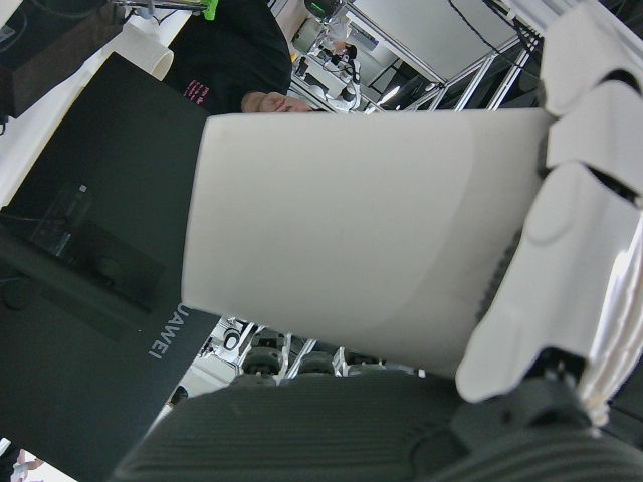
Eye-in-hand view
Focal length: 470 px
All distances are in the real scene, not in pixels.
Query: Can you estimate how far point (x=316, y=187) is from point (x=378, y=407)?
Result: 53mm.
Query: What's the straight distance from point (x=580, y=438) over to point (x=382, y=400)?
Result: 36mm.
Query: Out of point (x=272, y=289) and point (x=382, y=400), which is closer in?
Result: Point (x=382, y=400).
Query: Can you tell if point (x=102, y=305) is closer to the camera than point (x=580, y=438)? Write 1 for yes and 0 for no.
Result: 0
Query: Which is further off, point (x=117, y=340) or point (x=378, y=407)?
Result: Point (x=117, y=340).
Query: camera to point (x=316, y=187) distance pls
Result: 114mm.
